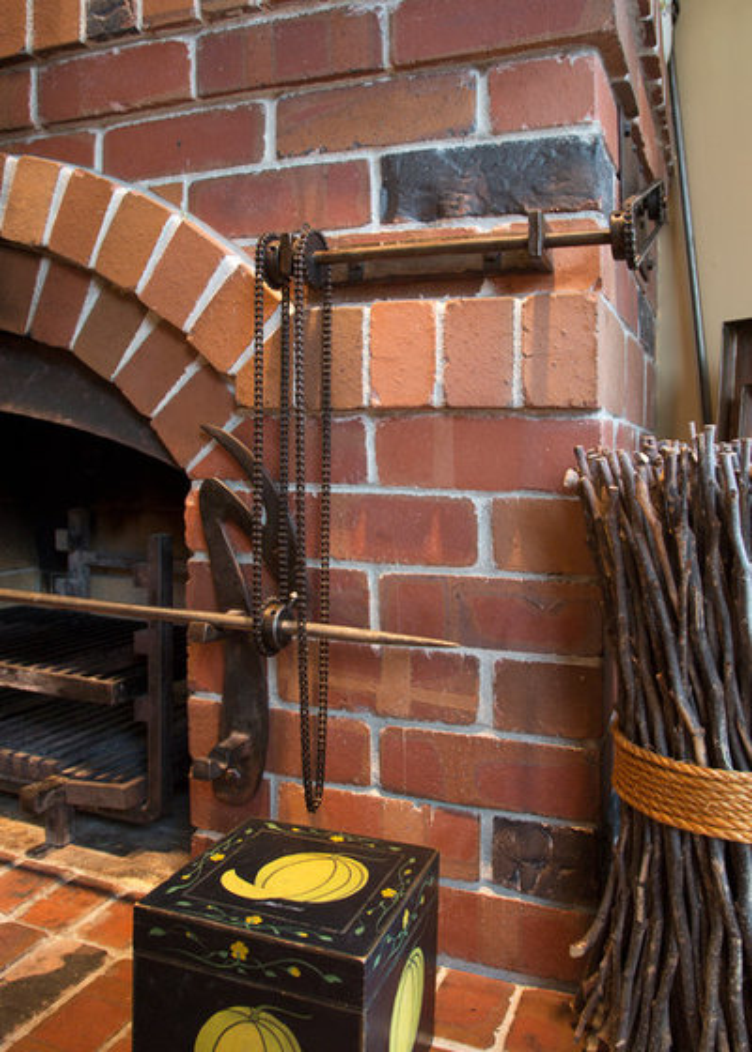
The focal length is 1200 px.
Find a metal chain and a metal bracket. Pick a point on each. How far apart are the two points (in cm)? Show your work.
Metal chain: at (299, 523), depth ≈ 103.5 cm
Metal bracket: at (476, 250), depth ≈ 96.4 cm
Offset in the image plane ≈ 26.4 cm
Depth offset = 103.5 - 96.4 = 7.1 cm
Straight-line distance = √(offset in the image plane² + depth offset²) = √(26.4² + 7.1²) = 27.3 cm
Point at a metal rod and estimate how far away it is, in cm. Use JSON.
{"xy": [689, 248], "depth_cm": 136.6}
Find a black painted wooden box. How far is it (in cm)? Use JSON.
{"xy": [288, 945], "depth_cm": 81.0}
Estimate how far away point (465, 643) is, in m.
1.018
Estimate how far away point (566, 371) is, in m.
0.968
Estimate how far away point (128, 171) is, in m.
1.137
